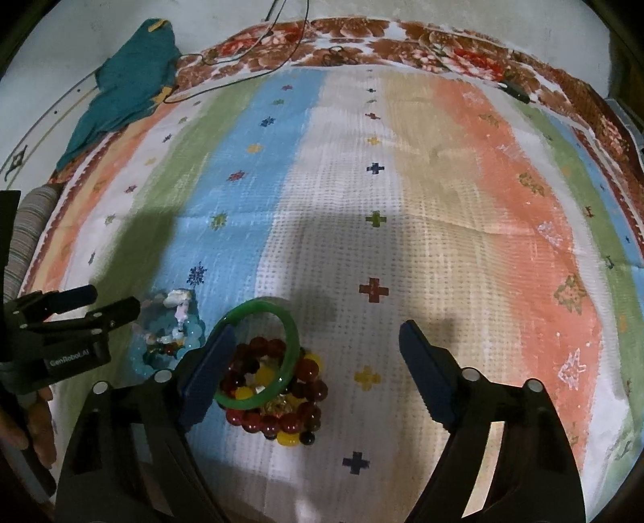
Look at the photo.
- Range to the spot at pixel (142, 318)?
- 175 mm.
- How far is the spot at pixel (323, 359) from where the picture was taken?
- 147 mm.
- I'm wondering how far the spot at pixel (323, 359) is from the spot at pixel (463, 234).
- 144 mm.
- Depth comparison between the spot at pixel (175, 125) and the spot at pixel (154, 183): which is farther?
- The spot at pixel (175, 125).
